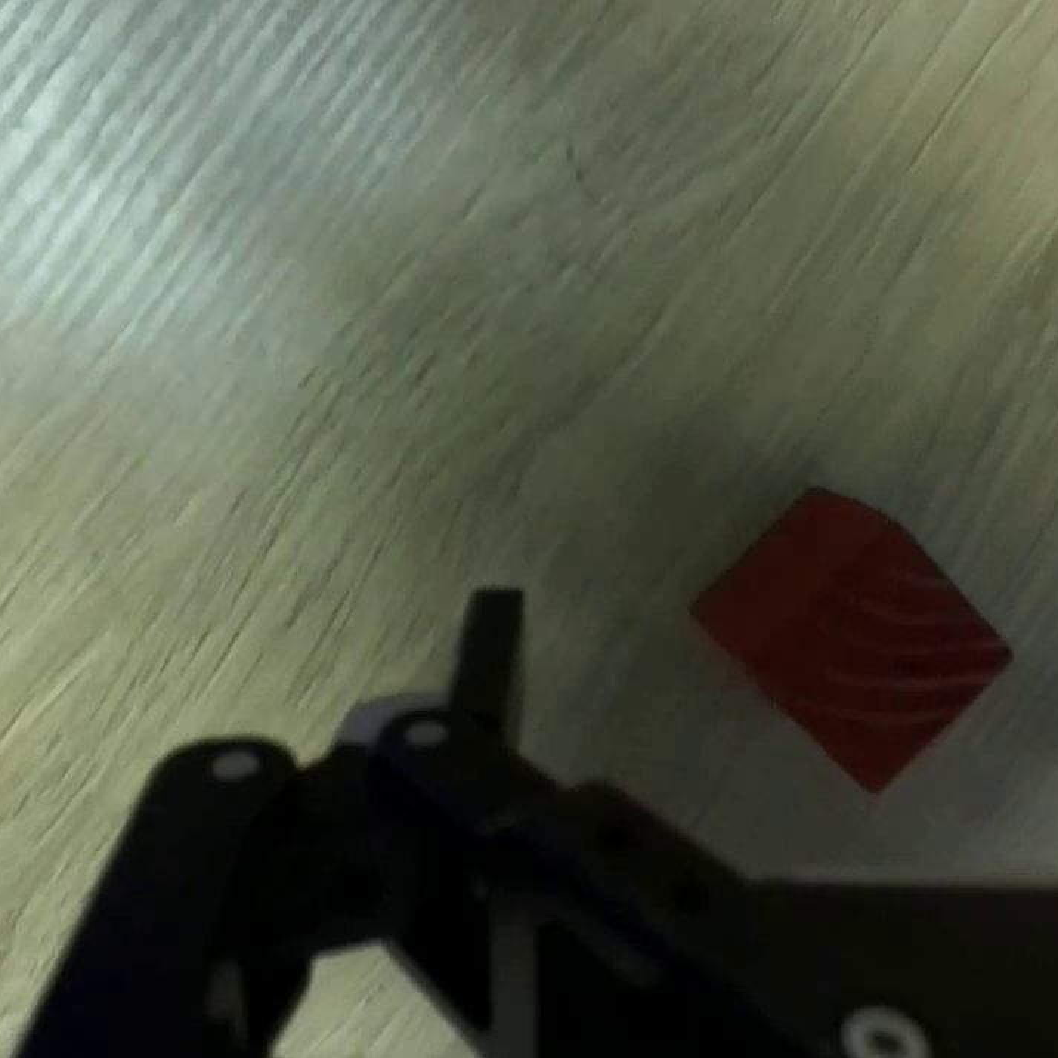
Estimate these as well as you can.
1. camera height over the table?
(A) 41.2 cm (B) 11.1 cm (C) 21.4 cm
C
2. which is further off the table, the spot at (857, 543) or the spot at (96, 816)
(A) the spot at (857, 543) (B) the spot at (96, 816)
A
